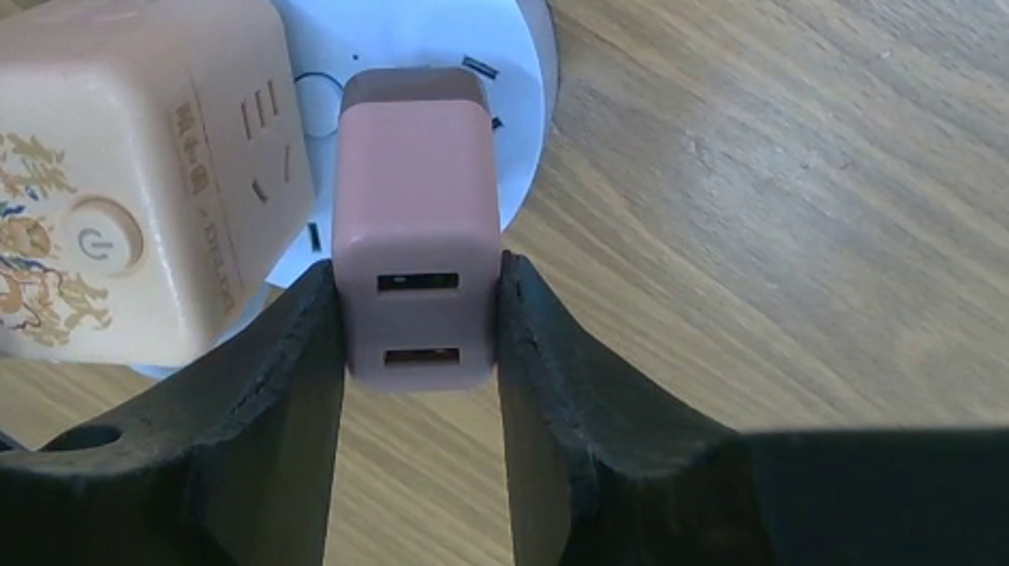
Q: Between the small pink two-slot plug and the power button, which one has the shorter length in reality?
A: the power button
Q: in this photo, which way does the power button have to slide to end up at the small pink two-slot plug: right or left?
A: right
